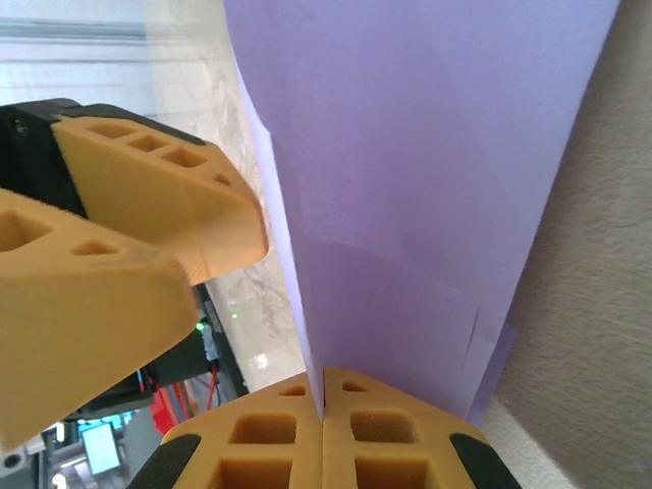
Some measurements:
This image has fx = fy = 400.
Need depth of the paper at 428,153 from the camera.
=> 8.2 cm
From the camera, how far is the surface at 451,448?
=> 5.9 cm
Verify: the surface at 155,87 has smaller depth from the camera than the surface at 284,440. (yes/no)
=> no
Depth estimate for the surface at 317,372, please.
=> 7.1 cm
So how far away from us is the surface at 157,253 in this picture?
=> 7.0 cm
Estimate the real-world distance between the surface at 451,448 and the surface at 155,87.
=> 53.2 cm
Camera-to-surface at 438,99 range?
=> 7.9 cm
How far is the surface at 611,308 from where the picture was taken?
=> 6.3 cm
